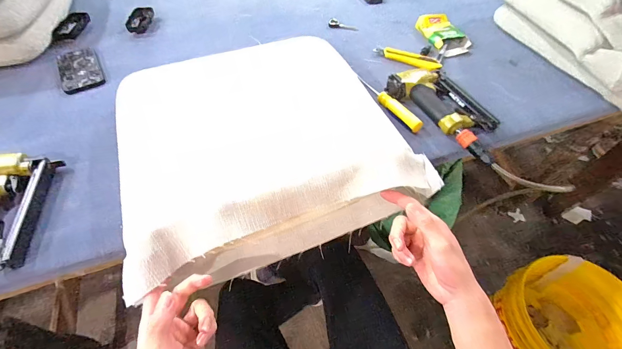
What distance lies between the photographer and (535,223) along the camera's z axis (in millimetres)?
1393

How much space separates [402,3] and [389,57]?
0.999ft

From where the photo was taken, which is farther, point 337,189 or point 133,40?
point 133,40

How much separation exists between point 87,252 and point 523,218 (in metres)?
1.631

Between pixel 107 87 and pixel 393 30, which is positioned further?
pixel 393 30

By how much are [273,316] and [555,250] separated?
144.8cm

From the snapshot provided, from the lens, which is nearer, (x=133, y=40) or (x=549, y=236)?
(x=133, y=40)

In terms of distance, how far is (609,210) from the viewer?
129.8 cm

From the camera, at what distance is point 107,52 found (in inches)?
27.75

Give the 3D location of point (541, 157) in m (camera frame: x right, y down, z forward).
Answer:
(0.874, -0.064, 1.100)

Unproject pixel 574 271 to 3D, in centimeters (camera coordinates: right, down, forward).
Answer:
(79.7, 29.5, 87.8)

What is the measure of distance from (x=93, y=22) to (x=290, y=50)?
0.570 m

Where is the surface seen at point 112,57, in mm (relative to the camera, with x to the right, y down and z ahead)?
(-473, -280, 692)

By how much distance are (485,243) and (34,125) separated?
156.0 cm

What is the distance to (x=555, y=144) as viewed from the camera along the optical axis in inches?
40.51

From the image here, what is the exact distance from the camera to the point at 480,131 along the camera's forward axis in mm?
551

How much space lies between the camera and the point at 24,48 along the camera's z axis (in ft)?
2.145

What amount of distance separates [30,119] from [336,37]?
693 millimetres

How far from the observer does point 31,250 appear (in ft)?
1.344

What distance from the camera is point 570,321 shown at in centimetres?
93.1

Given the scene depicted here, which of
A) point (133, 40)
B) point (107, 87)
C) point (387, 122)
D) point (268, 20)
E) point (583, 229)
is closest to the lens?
point (387, 122)

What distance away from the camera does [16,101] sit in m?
0.607

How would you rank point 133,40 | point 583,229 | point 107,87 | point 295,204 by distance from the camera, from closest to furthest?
1. point 295,204
2. point 107,87
3. point 133,40
4. point 583,229
